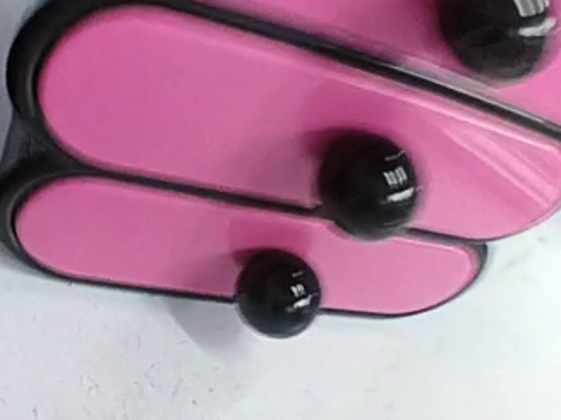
the round black knob at (277, 283) camera range: 7 inches
width of the round black knob at (277, 283) in scene: 1 inch
